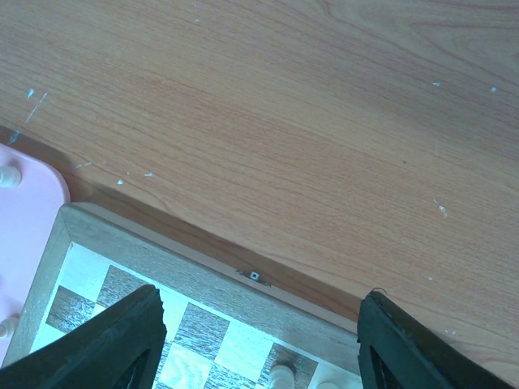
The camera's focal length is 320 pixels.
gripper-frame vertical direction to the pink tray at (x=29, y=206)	down
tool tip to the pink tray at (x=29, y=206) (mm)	243
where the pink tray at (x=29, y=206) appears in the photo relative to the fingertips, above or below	above
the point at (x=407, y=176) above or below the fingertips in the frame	above
